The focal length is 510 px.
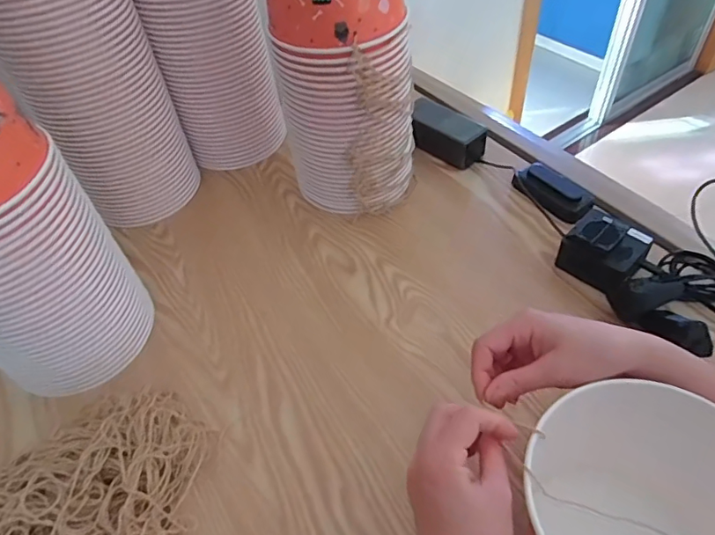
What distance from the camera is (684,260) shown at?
22.29 inches

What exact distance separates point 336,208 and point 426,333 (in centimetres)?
22.0

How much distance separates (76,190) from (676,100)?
2490mm

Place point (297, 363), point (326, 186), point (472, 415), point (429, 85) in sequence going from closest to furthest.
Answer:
point (472, 415), point (297, 363), point (326, 186), point (429, 85)

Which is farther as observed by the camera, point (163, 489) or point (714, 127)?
point (714, 127)

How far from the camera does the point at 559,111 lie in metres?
2.161

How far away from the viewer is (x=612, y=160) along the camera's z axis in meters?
1.960

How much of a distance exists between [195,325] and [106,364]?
0.101m

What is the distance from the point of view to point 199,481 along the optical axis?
0.468 m

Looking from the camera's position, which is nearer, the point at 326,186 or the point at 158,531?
the point at 158,531

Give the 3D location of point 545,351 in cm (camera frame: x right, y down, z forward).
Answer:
(14.0, 6.2, 37.7)

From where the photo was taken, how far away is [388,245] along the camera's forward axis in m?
0.649

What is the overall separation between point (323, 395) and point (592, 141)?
6.158 feet

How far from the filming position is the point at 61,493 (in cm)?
43.2

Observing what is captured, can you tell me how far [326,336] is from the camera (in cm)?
56.6

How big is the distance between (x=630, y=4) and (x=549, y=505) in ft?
7.367

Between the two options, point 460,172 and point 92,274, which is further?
point 460,172

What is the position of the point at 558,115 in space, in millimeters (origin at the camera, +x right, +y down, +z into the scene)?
(856, -646, 2161)

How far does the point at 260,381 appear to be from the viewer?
0.534 meters

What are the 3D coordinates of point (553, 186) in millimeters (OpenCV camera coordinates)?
(255, -106, 661)

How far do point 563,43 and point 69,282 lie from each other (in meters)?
2.481

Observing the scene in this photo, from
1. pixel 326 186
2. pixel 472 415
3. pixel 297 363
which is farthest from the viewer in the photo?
pixel 326 186

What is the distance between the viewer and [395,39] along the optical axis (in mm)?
542
